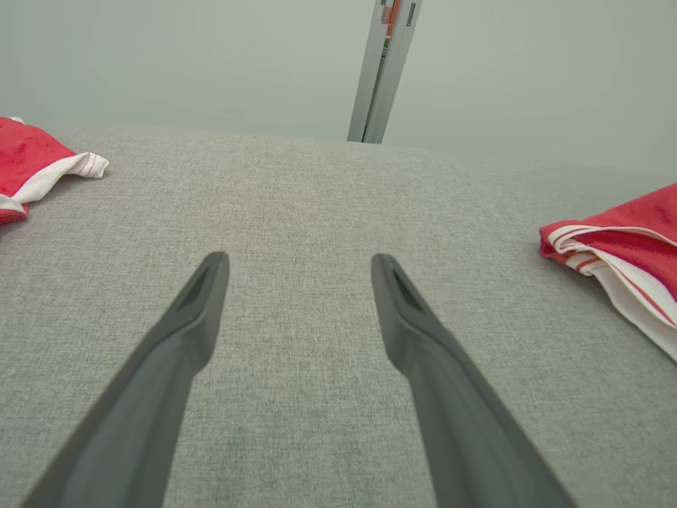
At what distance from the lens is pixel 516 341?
0.22m

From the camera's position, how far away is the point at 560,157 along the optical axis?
2.813 feet

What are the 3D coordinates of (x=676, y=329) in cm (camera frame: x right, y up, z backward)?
(20.8, -4.7, -23.8)

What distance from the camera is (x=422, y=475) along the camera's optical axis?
15.8cm

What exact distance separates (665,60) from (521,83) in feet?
0.99

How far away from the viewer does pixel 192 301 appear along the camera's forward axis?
0.272 feet

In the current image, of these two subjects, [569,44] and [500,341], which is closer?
[500,341]

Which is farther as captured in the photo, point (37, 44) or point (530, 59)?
point (530, 59)

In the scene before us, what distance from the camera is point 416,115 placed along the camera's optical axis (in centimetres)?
73.5

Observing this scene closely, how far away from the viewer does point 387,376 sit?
0.611 feet

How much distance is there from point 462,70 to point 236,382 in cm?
72.6

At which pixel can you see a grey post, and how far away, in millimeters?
(380, 67), 673 millimeters

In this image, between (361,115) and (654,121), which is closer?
(361,115)

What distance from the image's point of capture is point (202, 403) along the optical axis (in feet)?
0.51

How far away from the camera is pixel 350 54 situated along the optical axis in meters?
0.64

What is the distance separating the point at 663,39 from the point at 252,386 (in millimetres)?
993

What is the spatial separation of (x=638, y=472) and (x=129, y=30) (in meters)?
0.79

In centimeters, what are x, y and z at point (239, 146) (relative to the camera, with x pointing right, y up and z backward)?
(-10.3, 11.3, -35.5)

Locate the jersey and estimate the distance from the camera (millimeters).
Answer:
[659, 263], 251 millimeters
